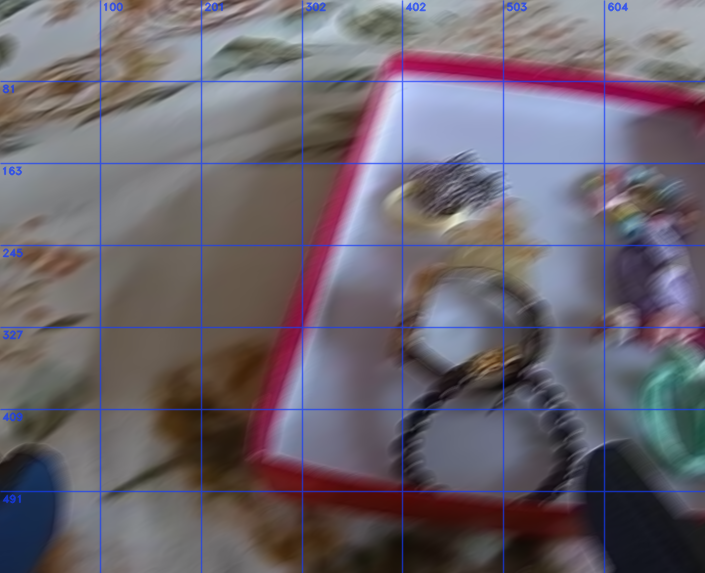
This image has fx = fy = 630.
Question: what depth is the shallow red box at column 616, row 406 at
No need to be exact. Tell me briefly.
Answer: 23 cm.

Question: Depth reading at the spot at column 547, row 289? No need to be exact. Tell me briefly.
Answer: Approximately 28 cm.

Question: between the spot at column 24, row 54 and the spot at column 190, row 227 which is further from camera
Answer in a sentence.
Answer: The spot at column 24, row 54 is the more distant one.

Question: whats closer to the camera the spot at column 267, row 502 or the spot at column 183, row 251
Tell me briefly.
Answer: The spot at column 267, row 502.

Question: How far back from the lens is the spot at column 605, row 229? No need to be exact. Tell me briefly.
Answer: 30 cm from the camera.

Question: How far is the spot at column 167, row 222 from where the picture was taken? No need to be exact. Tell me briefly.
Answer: Depth: 34 cm.

